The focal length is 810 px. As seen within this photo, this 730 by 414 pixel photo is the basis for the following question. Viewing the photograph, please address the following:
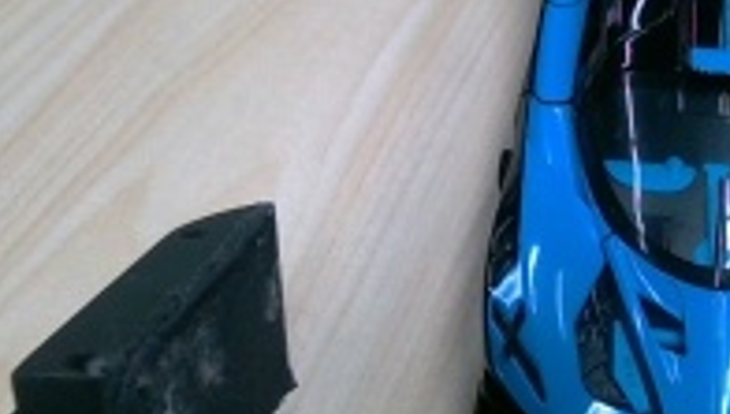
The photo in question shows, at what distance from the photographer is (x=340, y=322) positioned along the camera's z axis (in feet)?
0.457

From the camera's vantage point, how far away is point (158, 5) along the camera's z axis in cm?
19.1

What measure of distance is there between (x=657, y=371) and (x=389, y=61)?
9.2 cm

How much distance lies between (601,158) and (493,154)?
0.149 feet

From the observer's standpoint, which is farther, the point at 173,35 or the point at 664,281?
the point at 173,35

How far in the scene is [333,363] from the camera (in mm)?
135

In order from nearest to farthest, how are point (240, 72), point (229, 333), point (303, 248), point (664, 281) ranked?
point (229, 333), point (664, 281), point (303, 248), point (240, 72)

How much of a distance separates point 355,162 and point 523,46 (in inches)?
1.70

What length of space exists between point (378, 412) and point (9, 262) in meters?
0.075

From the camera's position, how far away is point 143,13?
191mm

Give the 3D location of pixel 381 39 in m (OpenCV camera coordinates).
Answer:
(0.004, -0.036, 0.174)

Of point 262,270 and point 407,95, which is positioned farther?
point 407,95

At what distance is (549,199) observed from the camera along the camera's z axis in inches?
4.23

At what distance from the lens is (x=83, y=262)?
15.6 centimetres

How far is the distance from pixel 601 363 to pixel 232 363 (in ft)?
0.159

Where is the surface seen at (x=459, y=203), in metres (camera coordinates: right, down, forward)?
(0.018, -0.001, 0.147)

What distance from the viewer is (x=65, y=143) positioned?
17.3 cm

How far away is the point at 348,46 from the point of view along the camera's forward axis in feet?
0.572

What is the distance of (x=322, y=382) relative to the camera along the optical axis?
0.440 ft

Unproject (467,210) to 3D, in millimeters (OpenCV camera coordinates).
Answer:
(19, 1, 146)

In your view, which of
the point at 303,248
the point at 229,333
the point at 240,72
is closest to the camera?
the point at 229,333

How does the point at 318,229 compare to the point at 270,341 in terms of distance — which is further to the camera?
the point at 318,229
